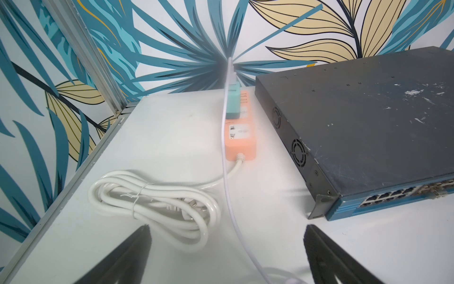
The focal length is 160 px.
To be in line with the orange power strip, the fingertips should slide 2.2 centimetres to the right.
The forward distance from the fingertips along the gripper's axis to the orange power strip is 17.5 centimetres.
